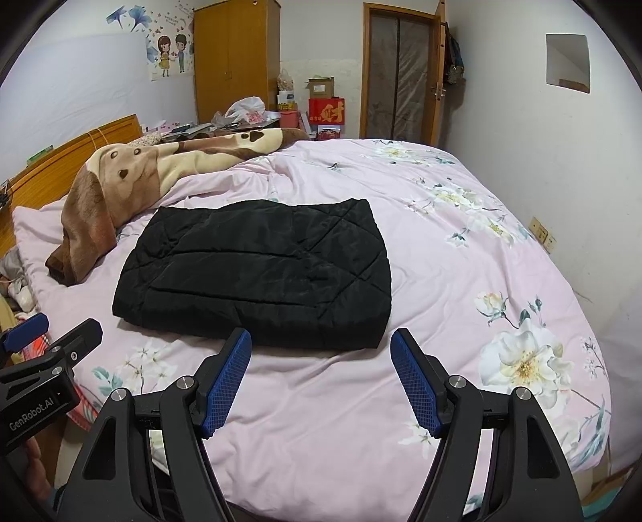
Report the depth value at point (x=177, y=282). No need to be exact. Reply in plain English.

The z-distance from the camera to point (x=177, y=282) is 13 inches.

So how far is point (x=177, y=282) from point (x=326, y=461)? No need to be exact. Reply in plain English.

The real-world distance between point (x=177, y=282) and point (x=326, y=461) is approximately 13 inches.

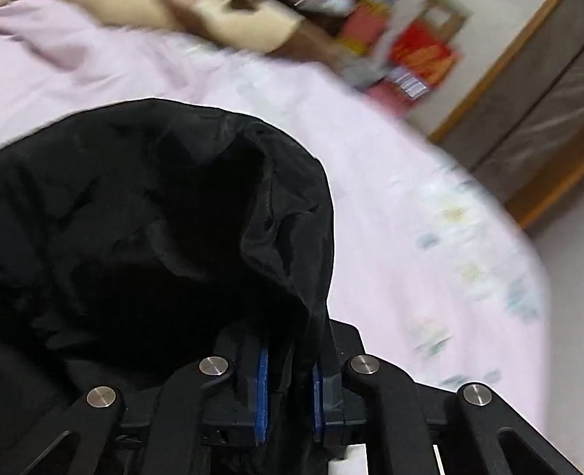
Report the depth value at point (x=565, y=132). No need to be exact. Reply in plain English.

The z-distance from the camera to point (x=565, y=132) is 77 inches.

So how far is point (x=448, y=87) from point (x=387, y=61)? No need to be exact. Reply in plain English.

The real-world distance between point (x=448, y=87) and point (x=387, y=61) is approximately 17 inches.

